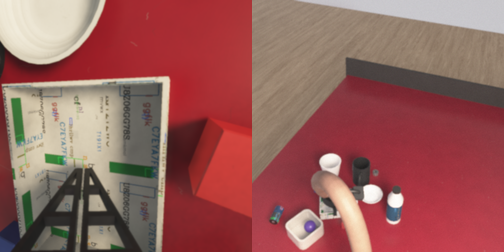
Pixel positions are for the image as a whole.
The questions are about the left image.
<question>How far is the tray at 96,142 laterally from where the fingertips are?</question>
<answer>It comes to 0.4 in right.</answer>
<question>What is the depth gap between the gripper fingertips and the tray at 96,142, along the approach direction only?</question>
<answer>Approximately 0.6 in.</answer>
